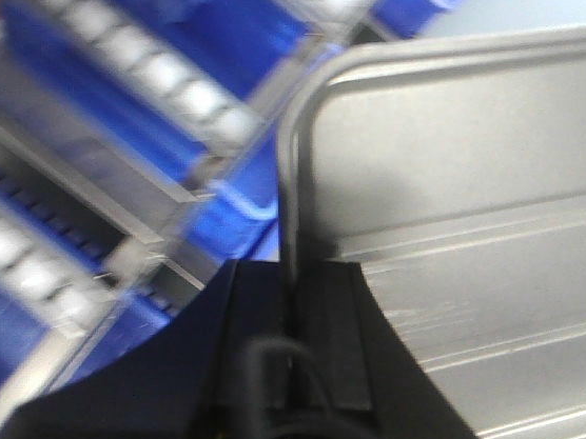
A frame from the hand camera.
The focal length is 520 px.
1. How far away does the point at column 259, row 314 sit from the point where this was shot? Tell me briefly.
Close to 98 mm.
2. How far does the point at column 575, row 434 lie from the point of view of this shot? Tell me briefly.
The depth is 228 mm.
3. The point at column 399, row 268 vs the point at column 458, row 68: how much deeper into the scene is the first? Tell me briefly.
Around 28 mm deeper.
